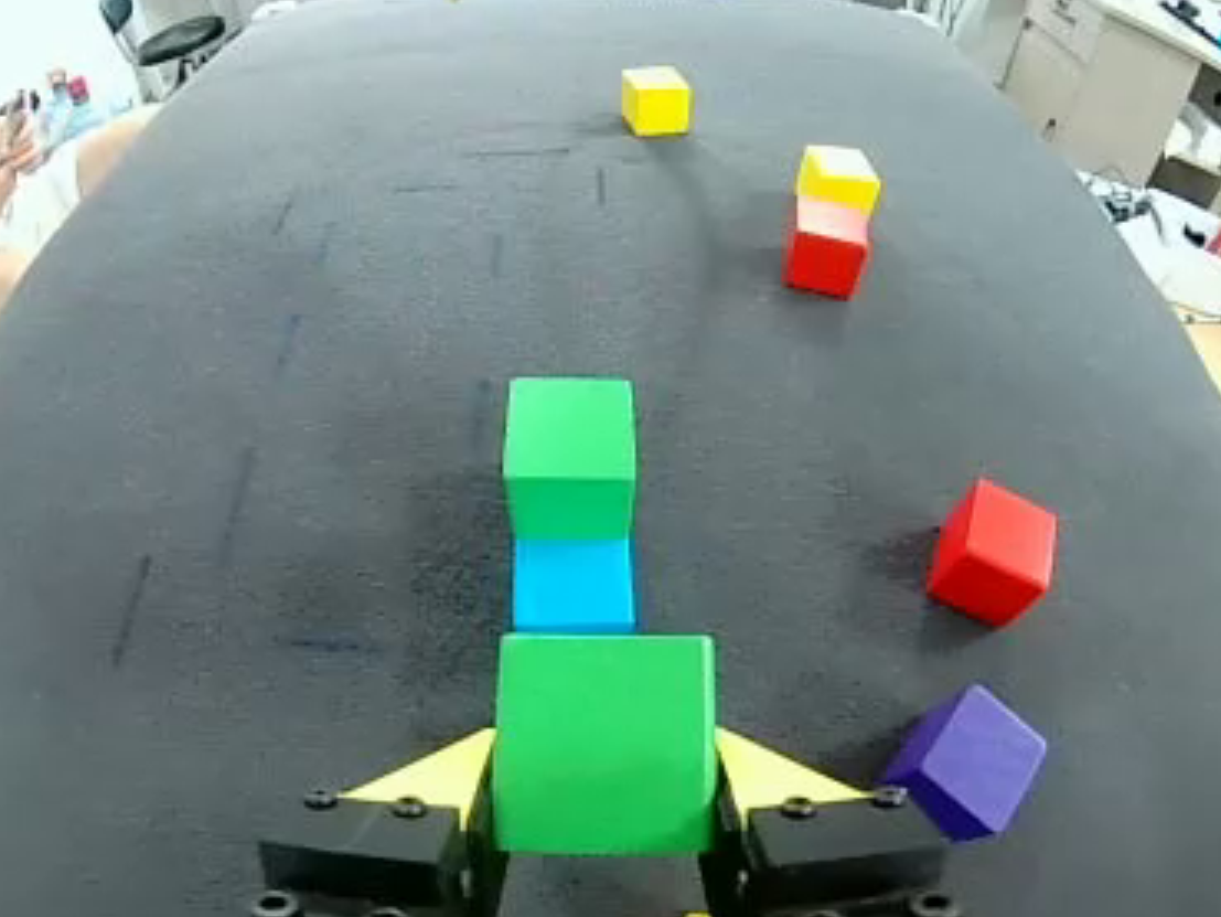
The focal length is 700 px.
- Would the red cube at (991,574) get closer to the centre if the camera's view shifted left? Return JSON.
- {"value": "no"}
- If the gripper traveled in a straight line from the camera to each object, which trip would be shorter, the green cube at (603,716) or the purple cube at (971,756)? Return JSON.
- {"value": "the green cube"}
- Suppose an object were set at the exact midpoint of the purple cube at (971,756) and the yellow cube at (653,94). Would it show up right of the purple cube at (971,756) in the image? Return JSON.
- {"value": "no"}
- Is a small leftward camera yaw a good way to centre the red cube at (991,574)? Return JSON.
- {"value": "no"}
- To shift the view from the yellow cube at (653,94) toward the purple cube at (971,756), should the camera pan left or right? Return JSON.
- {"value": "right"}
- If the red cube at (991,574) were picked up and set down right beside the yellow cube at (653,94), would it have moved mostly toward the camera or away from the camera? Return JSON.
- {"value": "away from the camera"}
